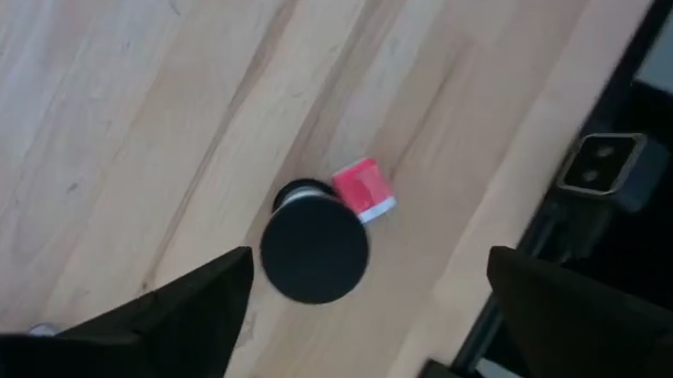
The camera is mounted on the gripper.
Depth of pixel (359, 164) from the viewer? Roughly 22.4 cm.
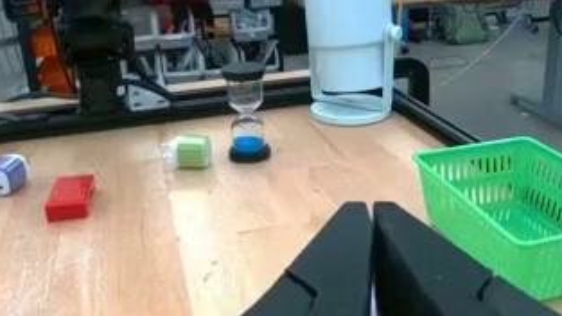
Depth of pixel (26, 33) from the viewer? Roughly 253.7 cm.
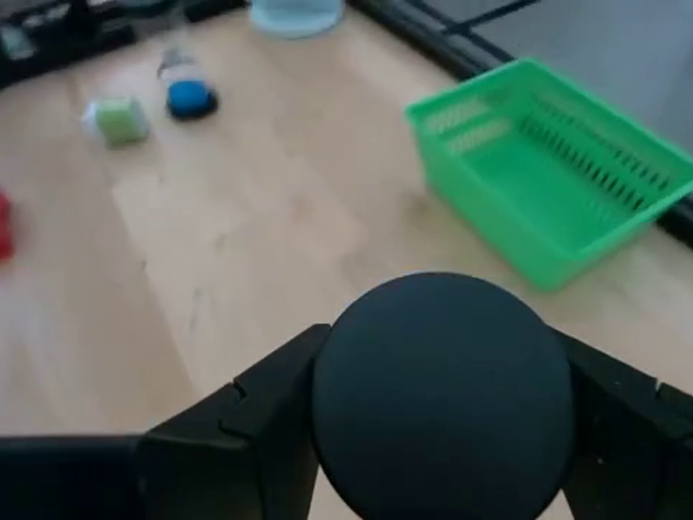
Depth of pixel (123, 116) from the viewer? Roughly 39.0 cm.
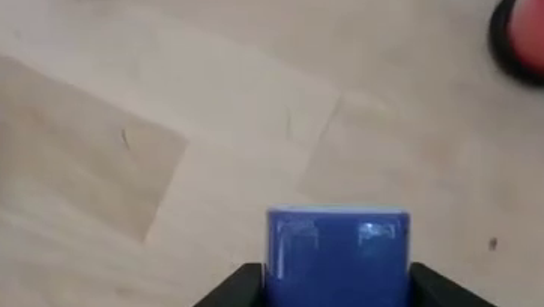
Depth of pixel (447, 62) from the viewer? Roughly 20.2 cm.
